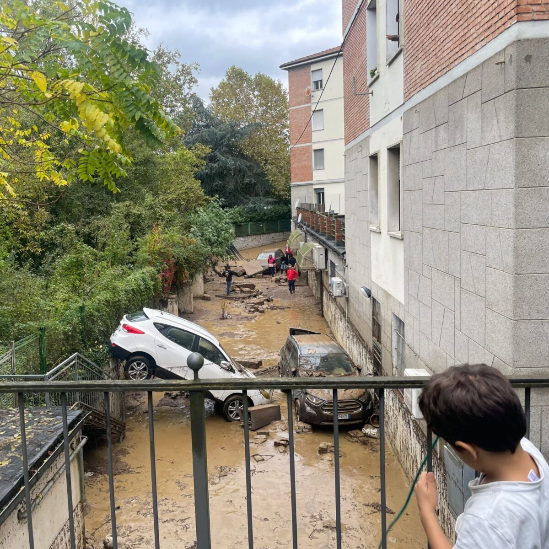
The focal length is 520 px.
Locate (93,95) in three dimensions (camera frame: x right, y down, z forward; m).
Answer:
(-2.26, -2.24, 6.54)

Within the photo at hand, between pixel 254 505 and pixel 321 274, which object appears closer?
pixel 254 505

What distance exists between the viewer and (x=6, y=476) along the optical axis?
4789 mm

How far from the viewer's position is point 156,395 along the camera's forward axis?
1491 centimetres

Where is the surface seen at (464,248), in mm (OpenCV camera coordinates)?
(2326, -316, 6410)

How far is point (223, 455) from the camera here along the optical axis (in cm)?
1112

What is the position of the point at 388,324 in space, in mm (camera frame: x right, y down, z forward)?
(2435, 1069, 11172)

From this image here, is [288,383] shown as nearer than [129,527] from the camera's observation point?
Yes

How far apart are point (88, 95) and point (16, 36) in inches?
80.8

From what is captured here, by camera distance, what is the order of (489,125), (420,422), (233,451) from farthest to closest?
(233,451), (420,422), (489,125)

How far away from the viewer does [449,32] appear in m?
6.80

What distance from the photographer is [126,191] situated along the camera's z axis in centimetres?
2348

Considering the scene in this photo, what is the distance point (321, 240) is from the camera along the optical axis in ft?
72.1

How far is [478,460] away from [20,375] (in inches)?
265

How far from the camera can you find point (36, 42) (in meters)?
5.42

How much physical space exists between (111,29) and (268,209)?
147 feet

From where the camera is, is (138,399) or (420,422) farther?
(138,399)

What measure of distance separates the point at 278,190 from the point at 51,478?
43931mm

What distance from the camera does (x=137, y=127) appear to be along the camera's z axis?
5703 mm

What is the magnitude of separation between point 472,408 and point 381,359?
10.6 m

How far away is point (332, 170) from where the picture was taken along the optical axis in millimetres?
37906

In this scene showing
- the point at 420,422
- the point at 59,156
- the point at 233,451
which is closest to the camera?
the point at 420,422

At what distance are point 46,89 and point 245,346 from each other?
14.7 m
